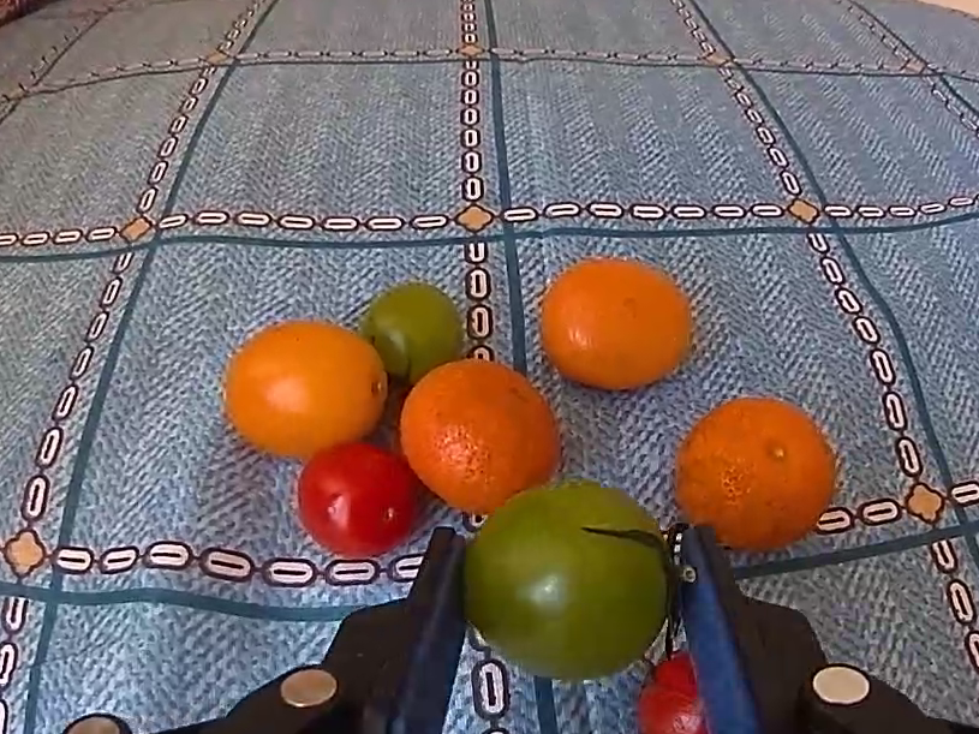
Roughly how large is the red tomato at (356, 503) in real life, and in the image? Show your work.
Physical size: about 2.6 cm
Edges: (356, 442), (356, 555)
Size in the image = 555 - 442 = 113 px
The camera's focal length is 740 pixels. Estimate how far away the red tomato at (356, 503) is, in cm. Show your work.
Depth = focal length * physical size / size in the image = 740 * 2.6 / 113 = 17.0 cm
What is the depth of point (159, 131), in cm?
27.2
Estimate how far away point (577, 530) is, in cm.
10.7
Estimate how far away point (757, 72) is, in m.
0.353
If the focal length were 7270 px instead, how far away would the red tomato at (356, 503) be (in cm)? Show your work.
Depth = focal length * physical size / size in the image = 7270 * 2.6 / 113 = 167.3 cm
